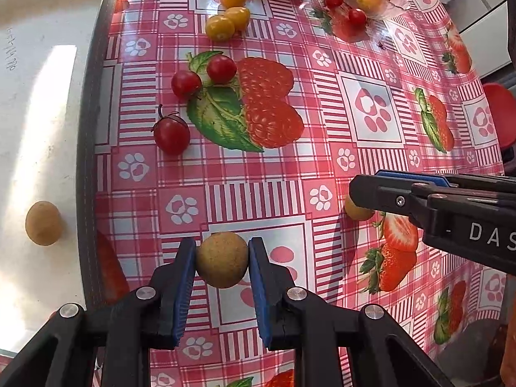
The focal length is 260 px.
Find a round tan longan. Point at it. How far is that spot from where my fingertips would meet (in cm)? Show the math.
Where the fingertips would meet: pixel (221, 245), depth ≈ 13.1 cm
Round tan longan: pixel (222, 260), depth ≈ 10.5 cm
Forward = object depth - fingertip depth = 10.5 - 13.1 = -2.6 cm
Right of the fingertips ≈ 0.0 cm
Down from the fingertips ≈ 0.0 cm
Total distance = √(forward² + right² + down²) = √((-2.6)² + 0.0² + 0.0²) = 2.6 cm
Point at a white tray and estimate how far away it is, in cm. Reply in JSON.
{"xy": [87, 128], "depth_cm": 13.0}
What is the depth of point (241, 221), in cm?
16.3
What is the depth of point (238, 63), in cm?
18.4
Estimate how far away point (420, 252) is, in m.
0.192
